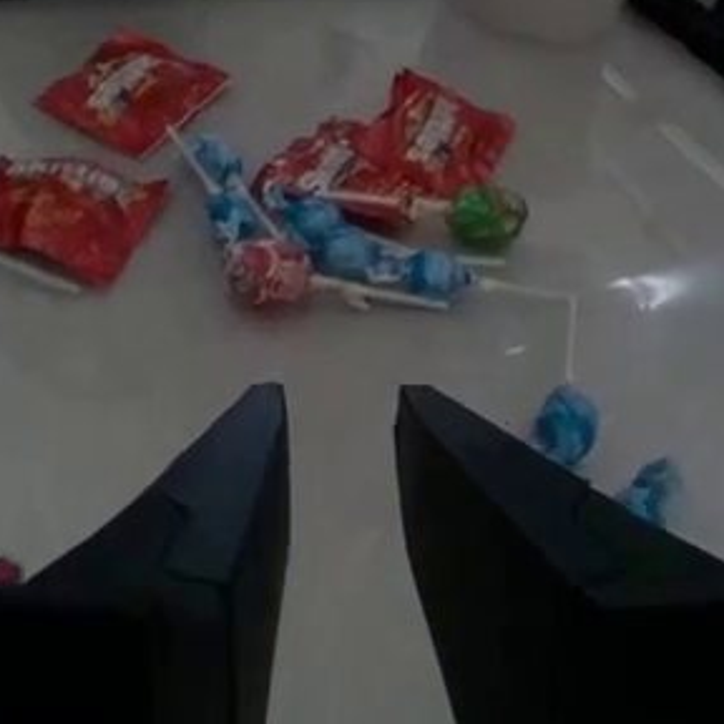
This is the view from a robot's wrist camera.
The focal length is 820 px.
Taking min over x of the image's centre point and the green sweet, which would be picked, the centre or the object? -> the centre
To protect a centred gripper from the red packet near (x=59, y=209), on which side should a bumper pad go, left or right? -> left
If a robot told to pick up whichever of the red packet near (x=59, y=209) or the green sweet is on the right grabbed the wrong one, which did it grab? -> the red packet
